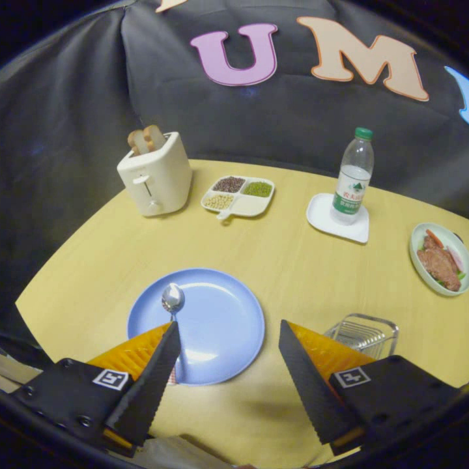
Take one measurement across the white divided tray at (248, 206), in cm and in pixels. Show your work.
True size ≈ 17.0 cm
Edge pixels: (202, 197), (272, 197)
Apparent size = 272 − 202 = 70 px
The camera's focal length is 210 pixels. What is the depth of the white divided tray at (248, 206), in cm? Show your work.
Distance = focal length × true size / apparent size = 210 × 17.0 / 70 = 51.0 cm
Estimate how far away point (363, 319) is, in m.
0.270
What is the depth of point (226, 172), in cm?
61.8
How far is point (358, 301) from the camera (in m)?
0.293
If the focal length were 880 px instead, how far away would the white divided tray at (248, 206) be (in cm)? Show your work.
Distance = focal length × true size / apparent size = 880 × 17.0 / 70 = 213.7 cm
